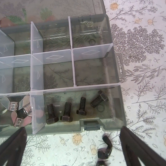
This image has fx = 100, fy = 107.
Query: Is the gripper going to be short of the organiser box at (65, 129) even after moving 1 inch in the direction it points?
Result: Yes.
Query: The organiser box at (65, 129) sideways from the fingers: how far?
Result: Left by 0.012 metres.
